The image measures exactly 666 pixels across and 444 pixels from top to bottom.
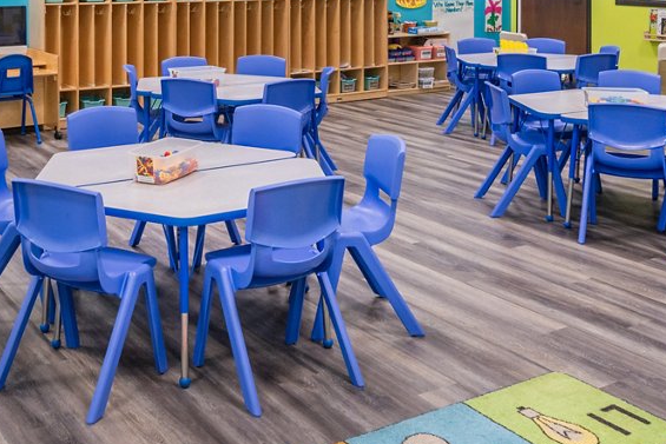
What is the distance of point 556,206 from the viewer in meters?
6.80

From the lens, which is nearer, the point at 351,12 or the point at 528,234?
the point at 528,234

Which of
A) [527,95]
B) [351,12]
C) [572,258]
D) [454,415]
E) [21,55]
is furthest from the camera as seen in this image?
[351,12]

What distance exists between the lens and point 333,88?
11.9m

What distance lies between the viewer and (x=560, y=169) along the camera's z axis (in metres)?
6.55

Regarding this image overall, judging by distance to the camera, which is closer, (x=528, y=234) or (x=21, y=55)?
(x=528, y=234)

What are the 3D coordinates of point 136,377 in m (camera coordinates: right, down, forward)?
(-0.77, 0.61, 4.09)

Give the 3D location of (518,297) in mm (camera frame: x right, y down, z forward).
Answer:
(914, 372, 5054)

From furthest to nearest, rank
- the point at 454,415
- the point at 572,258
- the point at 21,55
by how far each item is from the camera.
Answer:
the point at 21,55 > the point at 572,258 > the point at 454,415

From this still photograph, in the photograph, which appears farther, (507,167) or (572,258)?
(507,167)

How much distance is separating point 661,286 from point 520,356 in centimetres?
129

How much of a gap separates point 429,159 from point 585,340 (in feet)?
14.0

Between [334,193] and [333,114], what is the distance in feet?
23.3

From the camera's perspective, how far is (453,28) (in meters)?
13.1

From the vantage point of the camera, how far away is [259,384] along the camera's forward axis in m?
4.01

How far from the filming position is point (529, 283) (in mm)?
5279

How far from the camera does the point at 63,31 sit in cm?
999

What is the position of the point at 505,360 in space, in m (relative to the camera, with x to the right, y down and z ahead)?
(0.71, 0.57, 4.22)

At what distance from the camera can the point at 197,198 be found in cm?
404

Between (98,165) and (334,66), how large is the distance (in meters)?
7.38

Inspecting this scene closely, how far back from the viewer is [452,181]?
304 inches

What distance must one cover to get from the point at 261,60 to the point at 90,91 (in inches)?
103

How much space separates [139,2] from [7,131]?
1795mm
